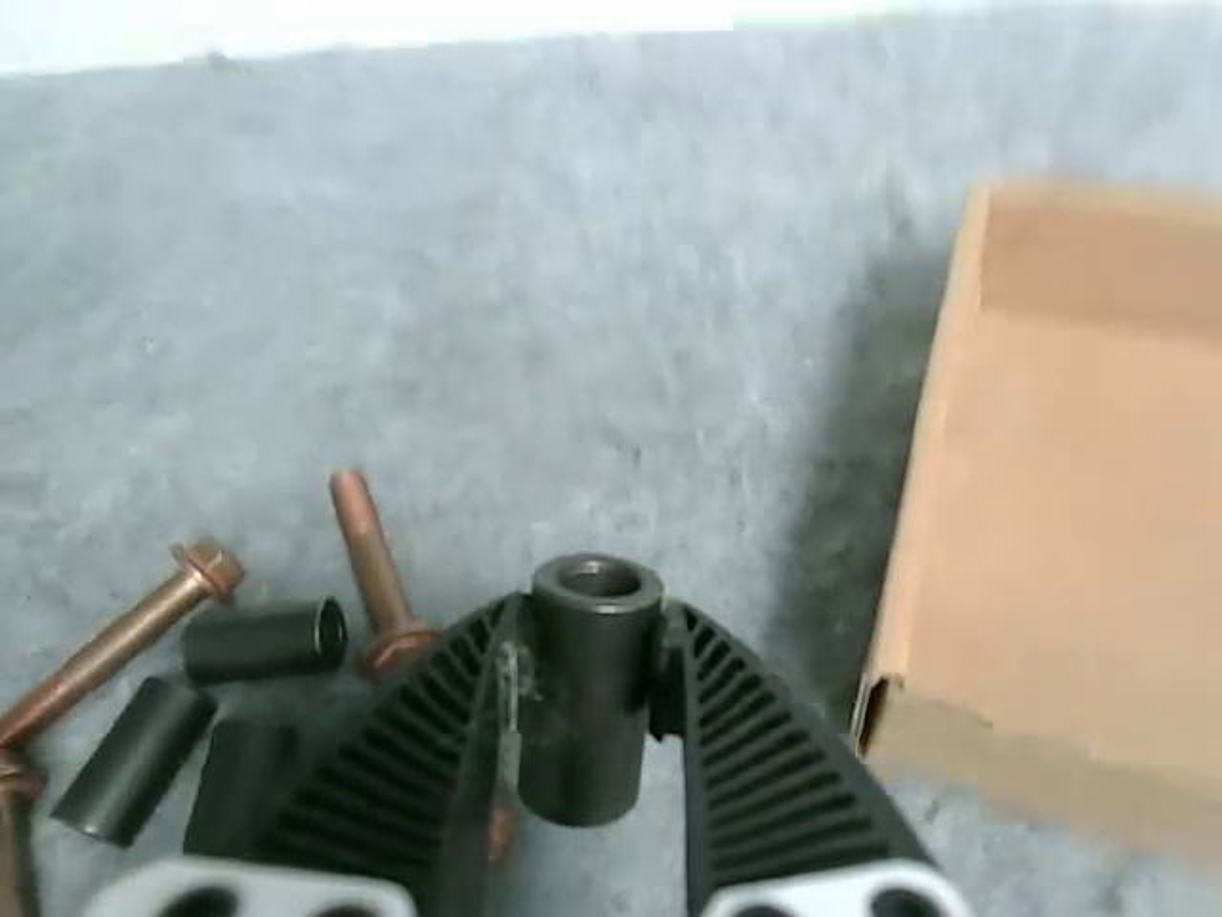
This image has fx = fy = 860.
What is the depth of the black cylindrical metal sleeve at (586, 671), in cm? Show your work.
True size: about 4.0 cm
Edges: (566, 823), (602, 554)
Apparent size = sqrt((602 - 566)^2 + (823 - 554)^2) = 271 px
Distance from the camera = focal length * true size / apparent size = 860 * 4.0 / 271 = 12.7 cm
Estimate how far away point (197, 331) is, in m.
0.298
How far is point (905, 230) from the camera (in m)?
0.293
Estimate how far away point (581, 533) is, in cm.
22.8
